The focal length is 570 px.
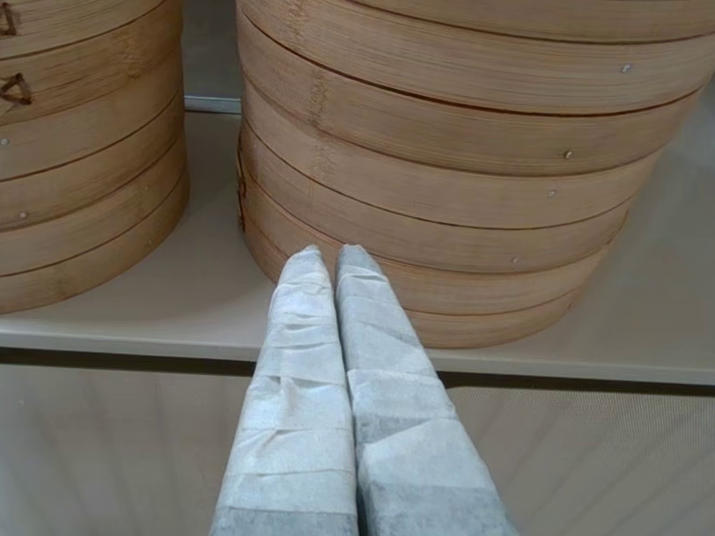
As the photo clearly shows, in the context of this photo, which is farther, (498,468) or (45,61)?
(498,468)

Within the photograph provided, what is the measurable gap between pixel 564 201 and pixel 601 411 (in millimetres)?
176

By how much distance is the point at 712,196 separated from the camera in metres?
0.491

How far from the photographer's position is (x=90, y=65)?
266 millimetres

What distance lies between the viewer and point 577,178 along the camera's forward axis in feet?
0.893

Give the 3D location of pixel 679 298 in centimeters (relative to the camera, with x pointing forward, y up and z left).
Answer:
(40.3, -2.1, -20.9)

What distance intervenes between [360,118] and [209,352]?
16.1 centimetres

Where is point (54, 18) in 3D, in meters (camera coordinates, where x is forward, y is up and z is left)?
(0.240, 0.112, 0.136)

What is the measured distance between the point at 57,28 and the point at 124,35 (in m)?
0.037

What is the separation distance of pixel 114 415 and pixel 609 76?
33.4 centimetres

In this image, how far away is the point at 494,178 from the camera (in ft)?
0.859

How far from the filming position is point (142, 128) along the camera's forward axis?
32.0 centimetres

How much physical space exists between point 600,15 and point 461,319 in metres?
0.159

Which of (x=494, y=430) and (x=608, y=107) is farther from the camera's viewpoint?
(x=494, y=430)

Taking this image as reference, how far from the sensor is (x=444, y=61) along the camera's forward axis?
0.231 meters

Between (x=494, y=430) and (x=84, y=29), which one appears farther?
(x=494, y=430)

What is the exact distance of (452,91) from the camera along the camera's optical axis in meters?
0.238

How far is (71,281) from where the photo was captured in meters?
0.332

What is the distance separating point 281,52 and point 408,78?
65mm

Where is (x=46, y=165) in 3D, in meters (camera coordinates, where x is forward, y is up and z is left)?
(0.279, 0.054, 0.162)

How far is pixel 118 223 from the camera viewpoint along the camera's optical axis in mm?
336
